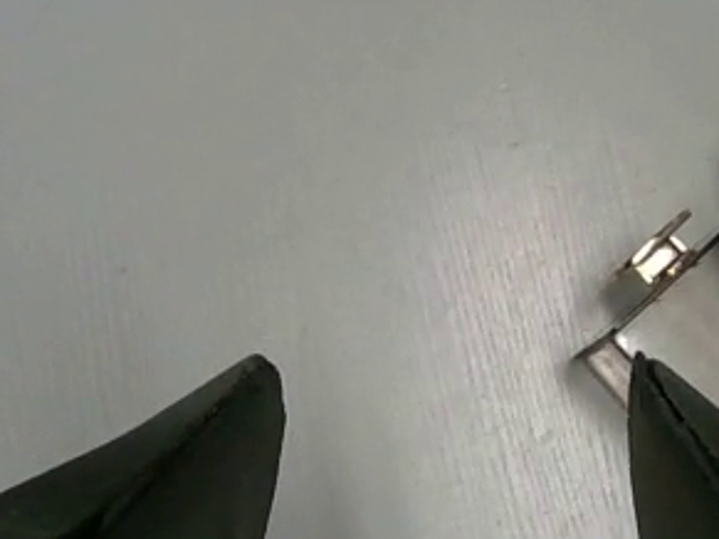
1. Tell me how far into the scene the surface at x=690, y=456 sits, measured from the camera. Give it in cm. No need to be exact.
10cm
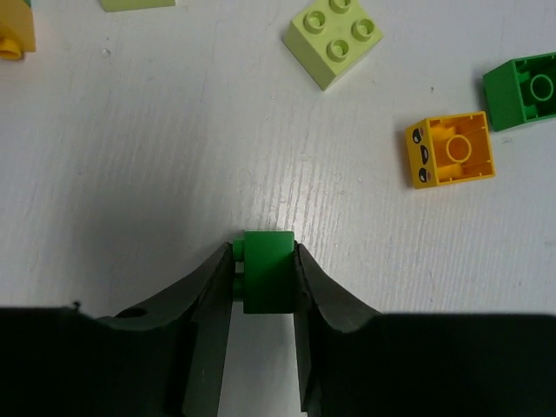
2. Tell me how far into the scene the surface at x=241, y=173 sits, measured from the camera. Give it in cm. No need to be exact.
16cm
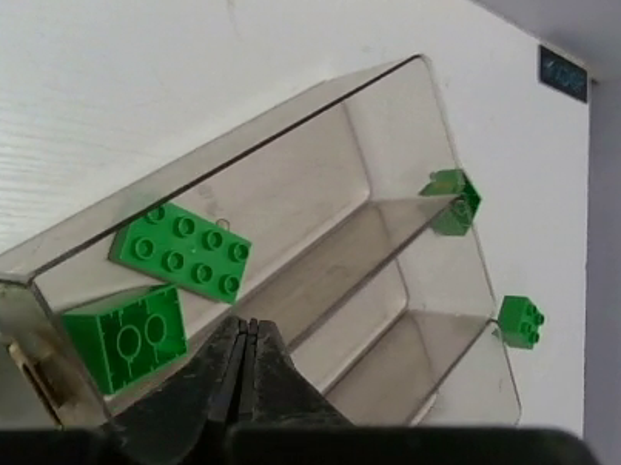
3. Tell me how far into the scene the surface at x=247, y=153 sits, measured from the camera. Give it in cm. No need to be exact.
23cm
